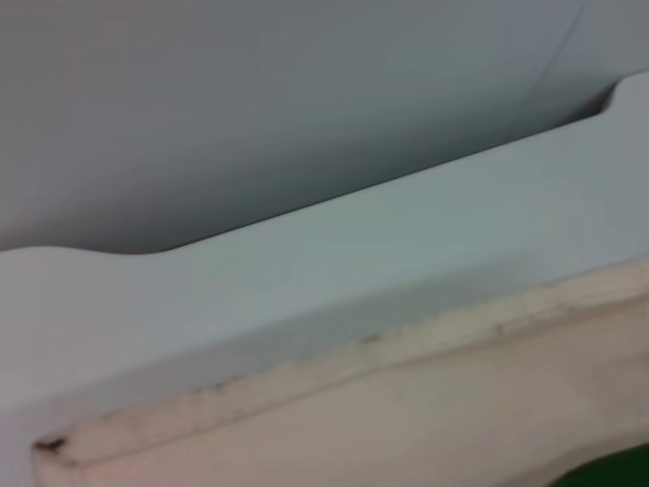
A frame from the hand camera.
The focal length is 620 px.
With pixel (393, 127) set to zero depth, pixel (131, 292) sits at -57 mm.
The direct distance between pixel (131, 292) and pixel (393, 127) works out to 172 mm.
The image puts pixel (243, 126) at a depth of 303 mm.
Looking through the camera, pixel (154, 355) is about 277 mm away.
